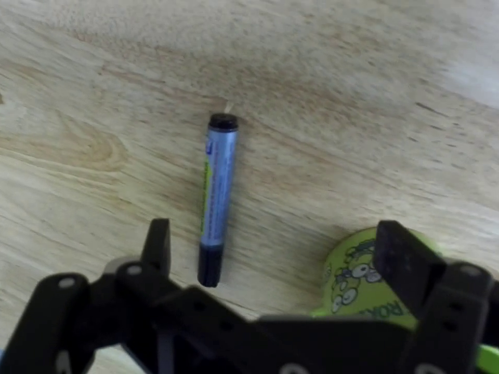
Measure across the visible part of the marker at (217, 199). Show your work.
Physical size ≈ 1.8 cm
Opposite edges: (203, 198), (229, 201)
Size in the image = √((229 − 203)² + (201 − 198)²) = 26 px
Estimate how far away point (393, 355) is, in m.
0.084
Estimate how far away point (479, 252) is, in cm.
24.6
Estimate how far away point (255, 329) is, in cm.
8.3
